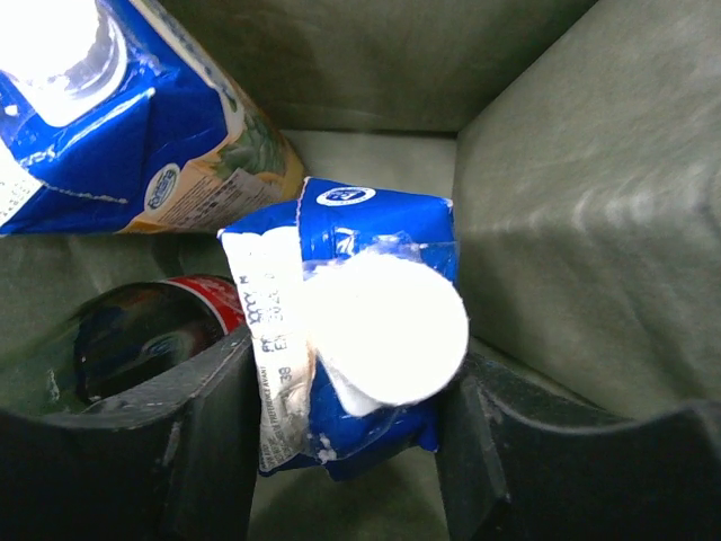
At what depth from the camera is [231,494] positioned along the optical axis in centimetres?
10.1

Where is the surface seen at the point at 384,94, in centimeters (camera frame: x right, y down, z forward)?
(1.9, -10.6, 26.1)

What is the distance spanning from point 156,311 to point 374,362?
103 mm

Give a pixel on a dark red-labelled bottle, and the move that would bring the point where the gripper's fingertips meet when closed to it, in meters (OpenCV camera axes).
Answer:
[148, 339], offset (-0.069, 0.004, 0.003)

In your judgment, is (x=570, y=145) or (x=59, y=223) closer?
(x=59, y=223)

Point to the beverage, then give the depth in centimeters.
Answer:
(377,331), 8.8 centimeters

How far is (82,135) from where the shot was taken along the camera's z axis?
0.116 metres

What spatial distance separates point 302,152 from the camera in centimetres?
33.8

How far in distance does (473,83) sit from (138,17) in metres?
0.169

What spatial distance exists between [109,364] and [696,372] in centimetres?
17.5

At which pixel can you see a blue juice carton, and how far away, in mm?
[136, 125], 124 mm

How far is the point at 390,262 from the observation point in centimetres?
9.1

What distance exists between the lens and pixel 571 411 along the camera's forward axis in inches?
2.87

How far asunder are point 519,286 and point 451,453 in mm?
100

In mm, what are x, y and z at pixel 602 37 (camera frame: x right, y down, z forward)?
(87, -82, 153)

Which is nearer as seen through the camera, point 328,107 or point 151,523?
point 151,523

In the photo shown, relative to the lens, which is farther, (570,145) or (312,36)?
(312,36)

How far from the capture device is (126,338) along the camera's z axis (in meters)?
0.149

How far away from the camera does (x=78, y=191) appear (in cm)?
12.8

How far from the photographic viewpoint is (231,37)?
0.215 meters
